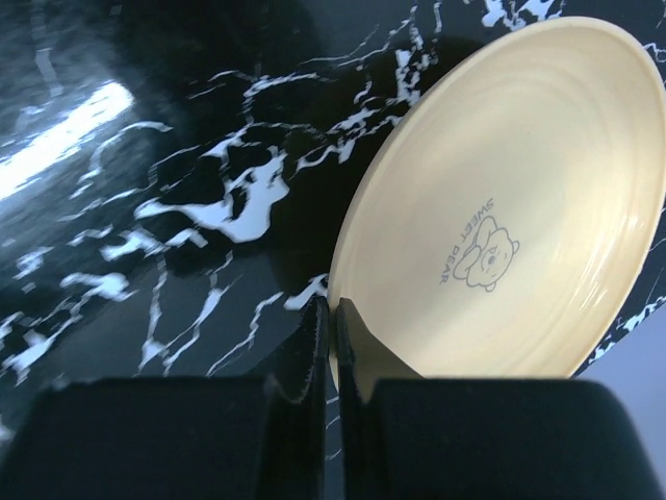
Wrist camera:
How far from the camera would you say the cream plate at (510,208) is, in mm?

About 187 millimetres

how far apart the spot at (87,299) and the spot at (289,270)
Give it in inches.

About 3.2 inches

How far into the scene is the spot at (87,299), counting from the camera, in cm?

About 15.5 centimetres

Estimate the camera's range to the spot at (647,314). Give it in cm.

About 31.0 centimetres

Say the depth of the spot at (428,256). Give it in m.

About 0.177 metres

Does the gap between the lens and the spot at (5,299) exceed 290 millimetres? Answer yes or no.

No

